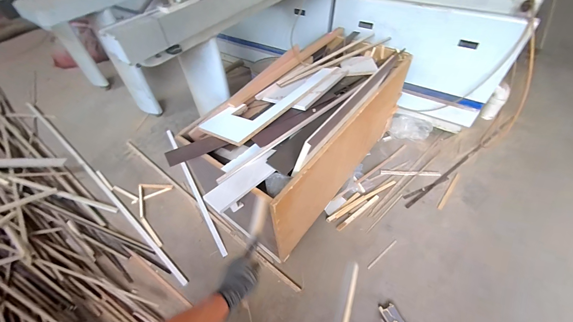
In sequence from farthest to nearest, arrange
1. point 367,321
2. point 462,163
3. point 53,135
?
point 53,135
point 462,163
point 367,321

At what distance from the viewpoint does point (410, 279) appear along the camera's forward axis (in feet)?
4.388

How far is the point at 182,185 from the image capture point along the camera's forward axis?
1.609 meters

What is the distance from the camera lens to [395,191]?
1609 mm

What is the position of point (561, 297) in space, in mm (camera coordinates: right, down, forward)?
(1359, 676, 1228)

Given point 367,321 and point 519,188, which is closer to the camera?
point 367,321

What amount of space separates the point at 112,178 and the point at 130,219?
16.17 inches

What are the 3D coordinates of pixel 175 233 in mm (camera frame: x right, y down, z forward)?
(-646, 423, 1440)

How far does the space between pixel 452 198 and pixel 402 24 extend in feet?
3.832

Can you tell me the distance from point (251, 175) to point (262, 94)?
53.9 cm

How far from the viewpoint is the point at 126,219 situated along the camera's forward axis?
1.517m

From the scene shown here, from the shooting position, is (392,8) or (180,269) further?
(392,8)

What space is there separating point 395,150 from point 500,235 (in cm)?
80.4

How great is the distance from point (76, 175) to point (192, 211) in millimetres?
913

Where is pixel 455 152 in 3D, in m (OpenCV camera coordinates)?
(1.259, -0.067, 1.848)

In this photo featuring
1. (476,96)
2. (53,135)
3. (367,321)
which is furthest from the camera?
(53,135)

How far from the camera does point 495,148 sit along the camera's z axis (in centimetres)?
186.2

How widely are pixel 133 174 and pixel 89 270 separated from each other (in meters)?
0.632

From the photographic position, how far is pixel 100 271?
1313 millimetres

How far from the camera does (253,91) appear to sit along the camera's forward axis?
1261 millimetres

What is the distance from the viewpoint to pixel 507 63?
1.383 m

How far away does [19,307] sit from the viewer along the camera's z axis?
43.99 inches
